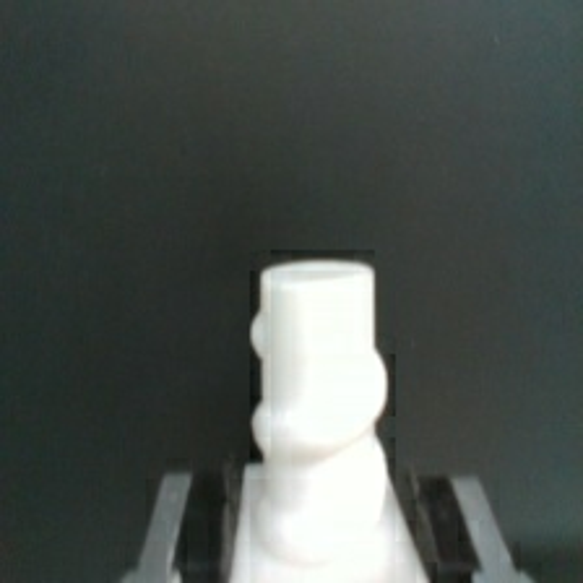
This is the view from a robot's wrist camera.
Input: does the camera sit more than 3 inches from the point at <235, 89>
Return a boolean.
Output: true
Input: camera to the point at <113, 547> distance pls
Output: 4.2 inches
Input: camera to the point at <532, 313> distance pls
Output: 4.6 inches
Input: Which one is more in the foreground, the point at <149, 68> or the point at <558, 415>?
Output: the point at <149, 68>
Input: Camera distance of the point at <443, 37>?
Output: 4.3 inches
